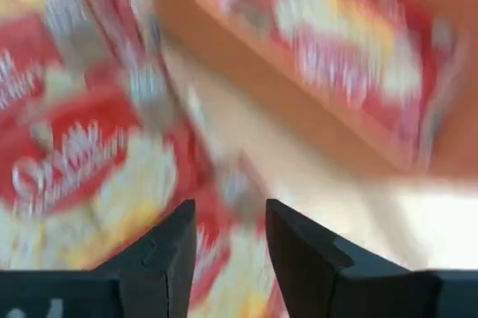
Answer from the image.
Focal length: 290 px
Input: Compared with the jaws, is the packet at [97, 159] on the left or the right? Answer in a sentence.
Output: Aligning the TCP with the packet at [97, 159] requires a shift to the left.
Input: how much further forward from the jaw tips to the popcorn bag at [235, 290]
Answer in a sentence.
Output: In the gripper's forward direction, the gap from the tips to the popcorn bag at [235, 290] measures 44 mm.
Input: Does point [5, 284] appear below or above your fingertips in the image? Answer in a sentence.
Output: Point [5, 284] appears below the fingertips in the image.
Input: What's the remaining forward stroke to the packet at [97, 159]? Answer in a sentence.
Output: The gripper's remaining advance to be level with the packet at [97, 159] is 62 mm.
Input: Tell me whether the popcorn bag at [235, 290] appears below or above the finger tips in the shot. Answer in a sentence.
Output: In the shot, the popcorn bag at [235, 290] is below the finger tips.
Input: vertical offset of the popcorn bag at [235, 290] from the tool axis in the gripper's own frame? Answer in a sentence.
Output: In the end effector's frame, the vertical correction needed to align with the popcorn bag at [235, 290] is 84 mm down.
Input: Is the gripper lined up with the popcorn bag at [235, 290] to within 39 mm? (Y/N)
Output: N
